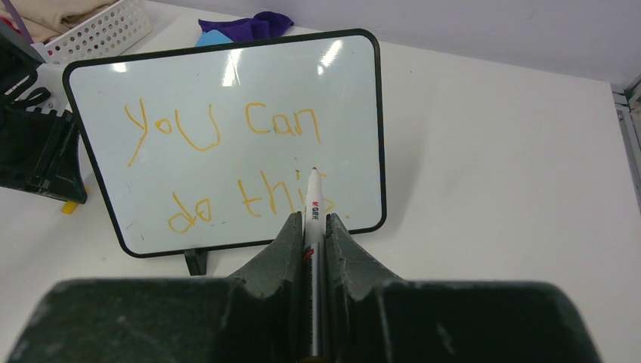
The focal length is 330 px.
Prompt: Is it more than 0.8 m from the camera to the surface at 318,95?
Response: no

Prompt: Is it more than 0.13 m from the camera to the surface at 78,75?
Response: yes

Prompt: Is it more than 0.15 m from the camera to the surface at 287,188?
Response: yes

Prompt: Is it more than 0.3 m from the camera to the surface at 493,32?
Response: yes

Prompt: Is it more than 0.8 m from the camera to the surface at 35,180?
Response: no

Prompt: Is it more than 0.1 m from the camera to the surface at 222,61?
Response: yes

